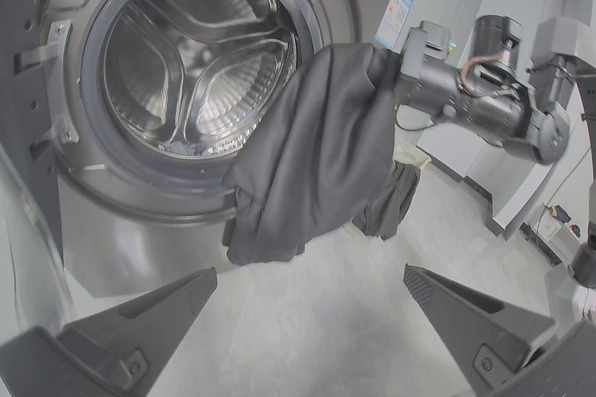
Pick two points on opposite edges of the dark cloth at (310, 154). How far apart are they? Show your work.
Real size: about 15.4 cm
Opposite edges: (261, 120), (370, 197)
Apparent size = sqrt((370 - 261)^2 + (197 - 120)^2) = 133 px
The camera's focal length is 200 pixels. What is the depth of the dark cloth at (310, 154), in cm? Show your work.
Distance = focal length * real size / apparent size = 200 * 15.4 / 133 = 23.2 cm
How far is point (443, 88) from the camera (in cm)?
15.5
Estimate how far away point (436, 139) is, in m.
2.054
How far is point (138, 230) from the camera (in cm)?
24.7
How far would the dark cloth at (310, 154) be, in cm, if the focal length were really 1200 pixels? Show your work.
Distance = focal length * real size / apparent size = 1200 * 15.4 / 133 = 138.9 cm
